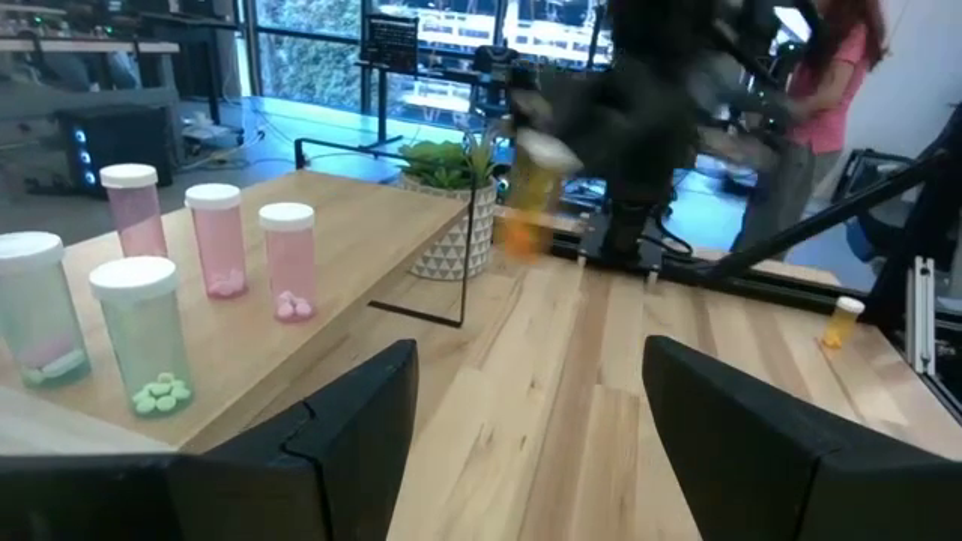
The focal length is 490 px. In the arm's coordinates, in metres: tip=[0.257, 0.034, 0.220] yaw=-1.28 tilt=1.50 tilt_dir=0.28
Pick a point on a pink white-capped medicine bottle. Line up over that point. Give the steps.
Pink white-capped medicine bottle: pixel (286, 218)
Spot straight below the gripper: below the image
Offset right in the image ≈ -0.109 m
Offset up in the image ≈ 0.141 m
Image right, in the arm's axes = (cos(yaw), sin(yaw)) = (cos(-1.28), sin(-1.28)) = (0.287, -0.958)
Image up, in the arm's axes = (-sin(yaw), cos(yaw)) = (0.958, 0.287)
Move = offset right × image right + offset up × image up = -0.109 × (0.287, -0.958) + 0.141 × (0.958, 0.287) = (0.104, 0.145) m
Goal = tip + move = (0.257, 0.034) + (0.104, 0.145) = (0.361, 0.179) m
Distance to move = √(0.104² + 0.145²) = 0.178 m
Lined up before moving (within 0.02 m)? 0.178 ≥ 0.02, so no
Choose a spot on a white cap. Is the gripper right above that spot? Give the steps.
White cap: pixel (32, 248)
Spot straight below the gripper: below the image
Offset right in the image ≈ -0.182 m
Offset up in the image ≈ 0.079 m
Image right, in the arm's axes = (cos(yaw), sin(yaw)) = (cos(-1.28), sin(-1.28)) = (0.287, -0.958)
Image up, in the arm's axes = (-sin(yaw), cos(yaw)) = (0.958, 0.287)
Move = offset right × image right + offset up × image up = -0.182 × (0.287, -0.958) + 0.079 × (0.958, 0.287) = (0.023, 0.197) m
Goal = tip + move = (0.257, 0.034) + (0.023, 0.197) = (0.280, 0.231) m
Distance to move = √(0.023² + 0.197²) = 0.198 m
Lined up (within 0.02 m)? 0.198 ≥ 0.02, so no
